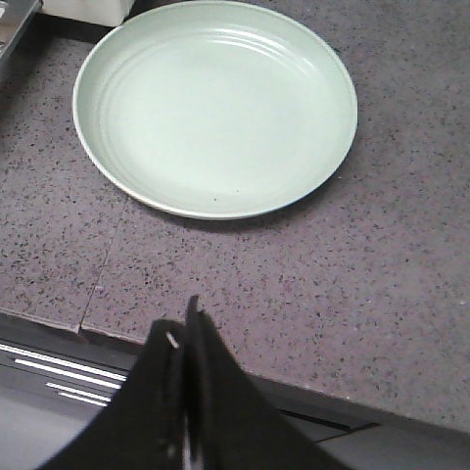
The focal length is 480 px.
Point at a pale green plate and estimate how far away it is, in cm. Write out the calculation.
Location: (214, 108)
Endpoints: (73, 110), (356, 110)
Apparent size = 356 − 73 = 283 px
Actual size ≈ 19.6 cm
Distance = focal length × actual size / apparent size = 480 × 19.6 / 283 = 33.2 cm
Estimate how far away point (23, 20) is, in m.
0.360
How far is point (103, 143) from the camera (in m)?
0.343
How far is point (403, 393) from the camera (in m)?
0.272
